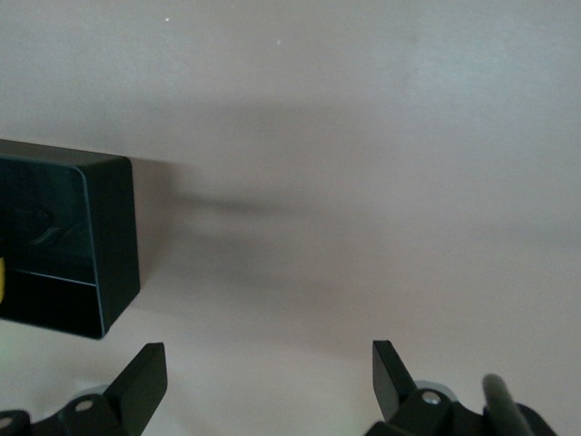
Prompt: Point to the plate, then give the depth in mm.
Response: plate not found

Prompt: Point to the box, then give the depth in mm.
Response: [110, 246], 445 mm

